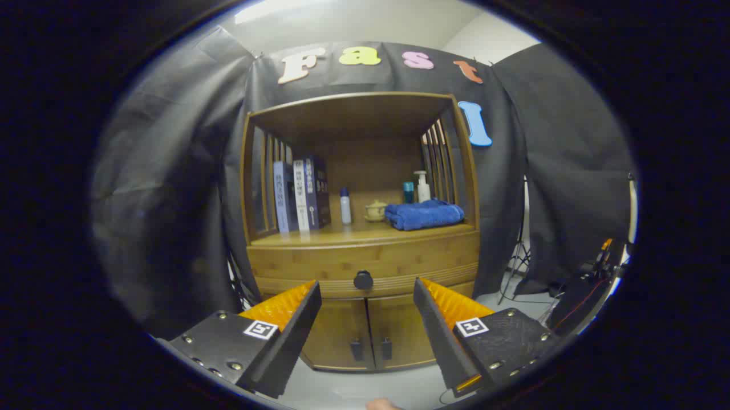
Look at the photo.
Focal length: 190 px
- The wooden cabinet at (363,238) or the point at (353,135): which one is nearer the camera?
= wooden cabinet at (363,238)
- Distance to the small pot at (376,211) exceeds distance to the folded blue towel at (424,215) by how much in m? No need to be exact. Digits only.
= 0.21
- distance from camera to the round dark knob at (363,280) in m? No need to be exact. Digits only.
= 0.34
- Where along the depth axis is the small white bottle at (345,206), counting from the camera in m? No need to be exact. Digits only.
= 0.67
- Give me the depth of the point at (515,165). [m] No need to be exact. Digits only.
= 0.89
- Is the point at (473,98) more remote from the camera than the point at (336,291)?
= Yes
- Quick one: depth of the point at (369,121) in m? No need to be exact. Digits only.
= 0.55
